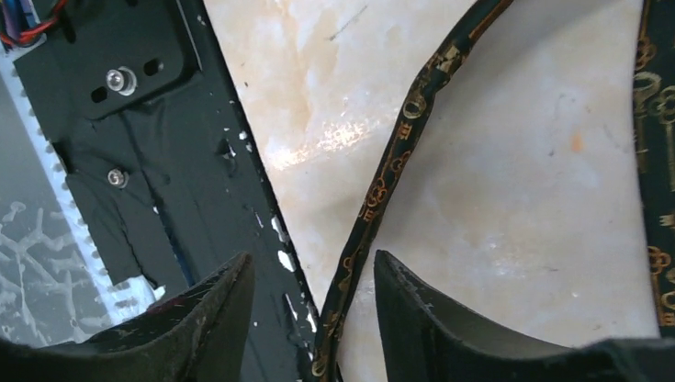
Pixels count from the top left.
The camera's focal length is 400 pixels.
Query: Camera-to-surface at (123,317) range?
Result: That's 0.224 meters.
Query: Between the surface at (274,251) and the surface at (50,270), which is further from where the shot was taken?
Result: The surface at (50,270) lies farther out.
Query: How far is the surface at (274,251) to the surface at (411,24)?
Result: Approximately 0.119 meters.
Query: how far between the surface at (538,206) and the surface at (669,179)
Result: Around 0.043 meters, point to point.
